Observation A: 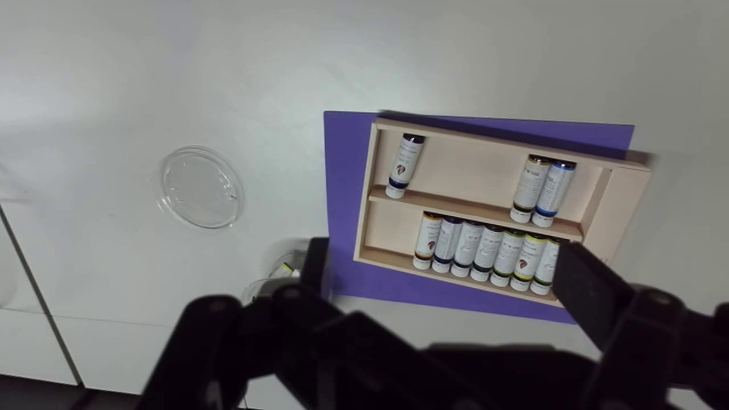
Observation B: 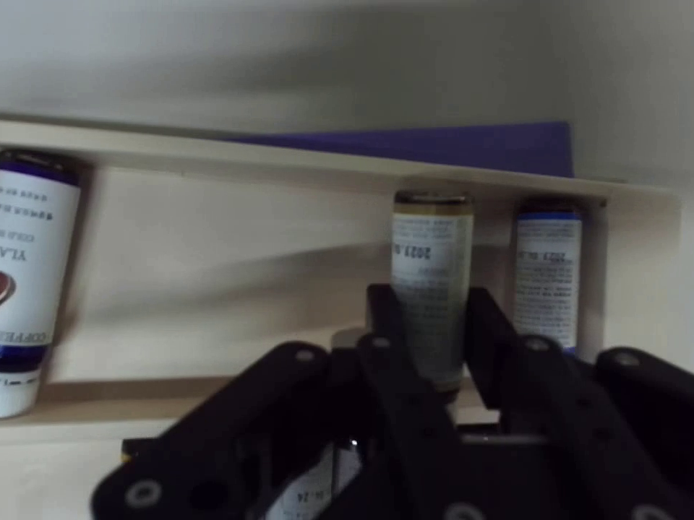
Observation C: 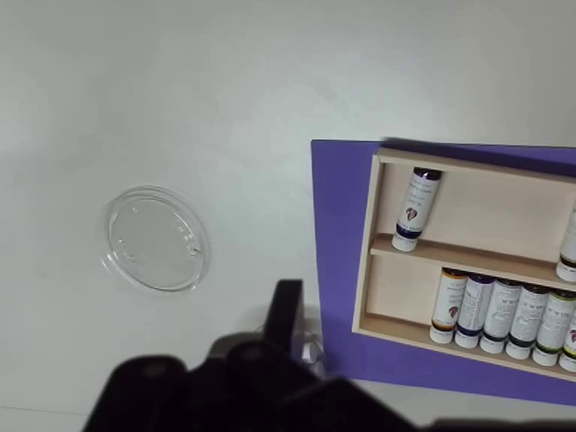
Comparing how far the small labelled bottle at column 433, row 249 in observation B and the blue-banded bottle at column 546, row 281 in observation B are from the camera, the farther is the blue-banded bottle.
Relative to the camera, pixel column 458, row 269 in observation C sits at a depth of 18.4 in.
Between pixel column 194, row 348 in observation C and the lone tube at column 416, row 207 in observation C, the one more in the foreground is the lone tube at column 416, row 207 in observation C.
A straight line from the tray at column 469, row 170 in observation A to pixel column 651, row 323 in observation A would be 15.2 in long.
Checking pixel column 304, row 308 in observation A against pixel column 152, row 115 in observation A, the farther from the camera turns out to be pixel column 152, row 115 in observation A.
